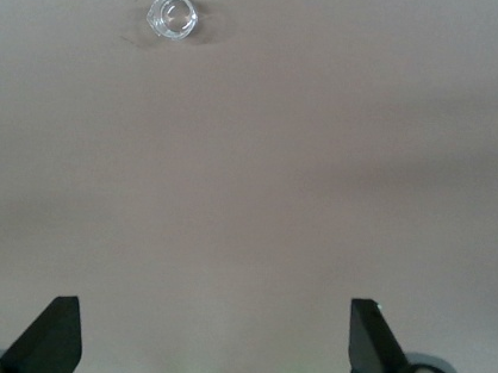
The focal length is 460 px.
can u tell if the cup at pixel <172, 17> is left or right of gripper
Left.

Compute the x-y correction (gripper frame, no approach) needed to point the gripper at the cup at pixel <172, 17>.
Left by 3.0 inches / up by 6.4 inches.

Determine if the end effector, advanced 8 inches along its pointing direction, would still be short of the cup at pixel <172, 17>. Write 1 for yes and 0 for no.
1

